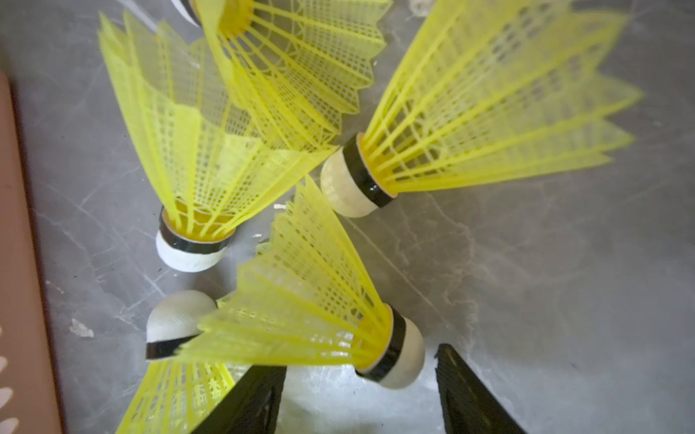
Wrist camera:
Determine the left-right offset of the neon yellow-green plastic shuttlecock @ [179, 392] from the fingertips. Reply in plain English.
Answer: Roughly 2.8 inches to the left.
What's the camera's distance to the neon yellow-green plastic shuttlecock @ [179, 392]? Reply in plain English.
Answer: 3.8 inches, roughly.
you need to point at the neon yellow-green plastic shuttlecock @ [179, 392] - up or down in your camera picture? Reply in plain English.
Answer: Down, in the image.
